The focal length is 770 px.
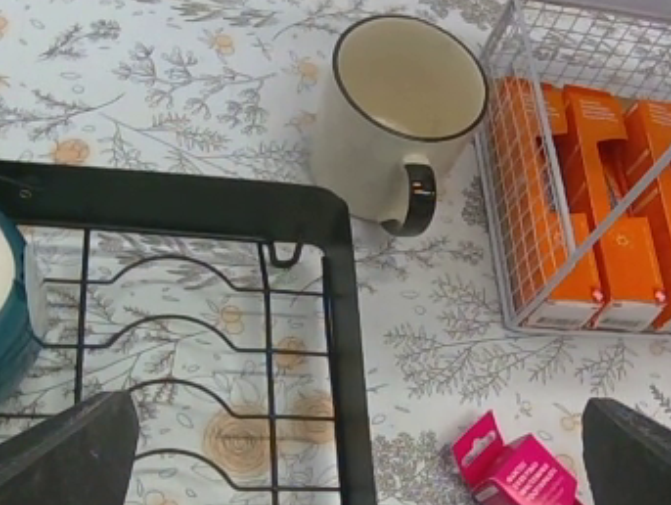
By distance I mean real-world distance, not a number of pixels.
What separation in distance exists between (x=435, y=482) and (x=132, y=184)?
216mm

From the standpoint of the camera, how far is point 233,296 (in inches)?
16.74

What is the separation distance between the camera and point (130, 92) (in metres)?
0.48

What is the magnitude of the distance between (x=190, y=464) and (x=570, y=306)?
8.66 inches

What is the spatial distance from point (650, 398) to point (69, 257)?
343 millimetres

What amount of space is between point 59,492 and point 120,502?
0.03 meters

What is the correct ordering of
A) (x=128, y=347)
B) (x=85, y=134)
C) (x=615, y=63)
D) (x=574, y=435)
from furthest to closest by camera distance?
(x=615, y=63) > (x=85, y=134) > (x=574, y=435) > (x=128, y=347)

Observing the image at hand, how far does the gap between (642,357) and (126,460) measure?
397 mm

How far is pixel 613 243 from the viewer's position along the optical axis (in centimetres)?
44.3

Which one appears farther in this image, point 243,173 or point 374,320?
point 243,173

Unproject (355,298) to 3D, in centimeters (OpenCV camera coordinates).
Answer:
(1.0, 2.3, 37.2)

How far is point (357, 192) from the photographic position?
1.442 feet

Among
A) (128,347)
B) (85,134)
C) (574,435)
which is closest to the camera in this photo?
(128,347)

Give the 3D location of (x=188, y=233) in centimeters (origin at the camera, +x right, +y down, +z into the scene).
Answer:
(-7.7, -0.9, 41.0)

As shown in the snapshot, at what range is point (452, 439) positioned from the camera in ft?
1.34

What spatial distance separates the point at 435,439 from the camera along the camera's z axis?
0.41m

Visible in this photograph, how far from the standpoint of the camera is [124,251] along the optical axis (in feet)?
1.39

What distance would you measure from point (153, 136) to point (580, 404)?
11.78 inches

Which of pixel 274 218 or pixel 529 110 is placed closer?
pixel 274 218

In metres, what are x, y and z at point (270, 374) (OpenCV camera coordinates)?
(-0.033, 0.064, 0.396)

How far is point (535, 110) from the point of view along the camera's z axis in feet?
1.57

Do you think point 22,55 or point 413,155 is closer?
point 413,155

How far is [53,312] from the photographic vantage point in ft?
1.30
